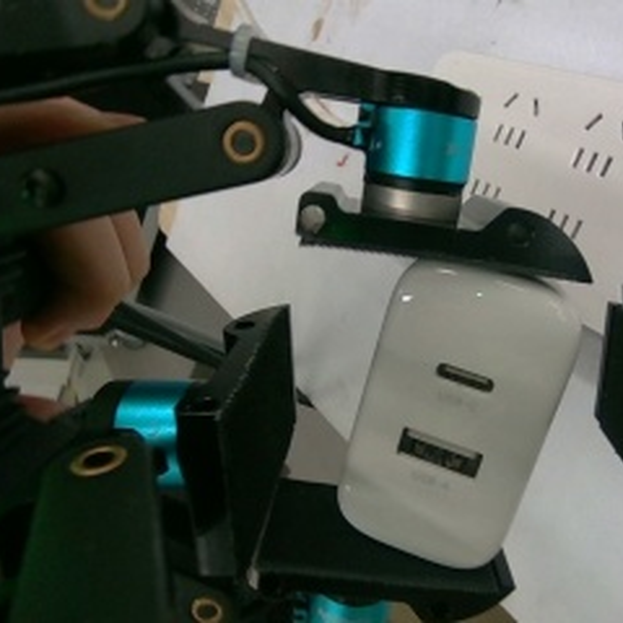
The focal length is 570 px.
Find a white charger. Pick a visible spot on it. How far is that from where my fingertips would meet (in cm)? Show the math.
Where the fingertips would meet: at (433, 343), depth ≈ 11.2 cm
White charger: at (476, 356), depth ≈ 6.7 cm
Forward = object depth - fingertip depth = 6.7 - 11.2 = -4.5 cm
Right of the fingertips ≈ 0.2 cm
Down from the fingertips ≈ -0.1 cm
Total distance = √(forward² + right² + down²) = √((-4.5)² + 0.2² + (-0.1)²) = 4.5 cm
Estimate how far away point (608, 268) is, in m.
0.204
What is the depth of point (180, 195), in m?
0.062
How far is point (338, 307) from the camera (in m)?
0.352
